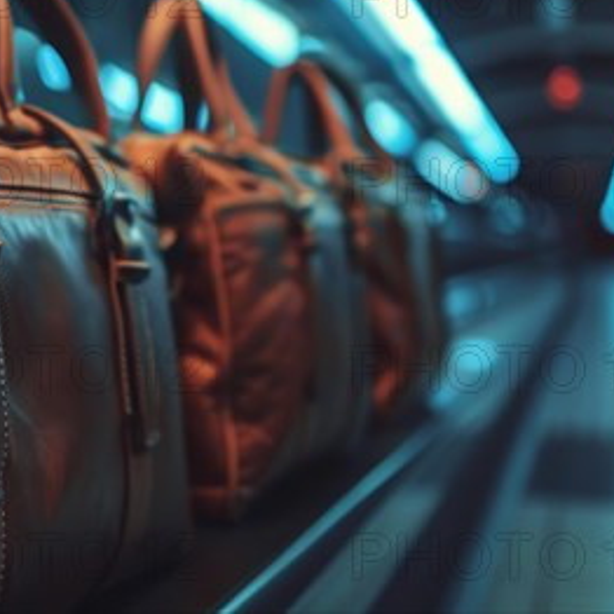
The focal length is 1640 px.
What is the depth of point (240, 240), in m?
1.32
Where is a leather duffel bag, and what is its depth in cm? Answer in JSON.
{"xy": [80, 219], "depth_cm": 105.2}
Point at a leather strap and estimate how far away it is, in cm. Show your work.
Position in the image: (127, 331)
Endpoints: (76, 130), (141, 542)
Size in pixels = sqrt((141 - 76)**2 + (542 - 130)**2) = 417 px
Actual size ~ 27.3 cm
Distance from the camera = focal length * actual size / size in pixels = 1640 * 27.3 / 417 = 107.4 cm
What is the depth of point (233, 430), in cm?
130.3
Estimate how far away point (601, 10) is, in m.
6.71
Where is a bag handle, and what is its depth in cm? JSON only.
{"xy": [41, 8], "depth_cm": 123.4}
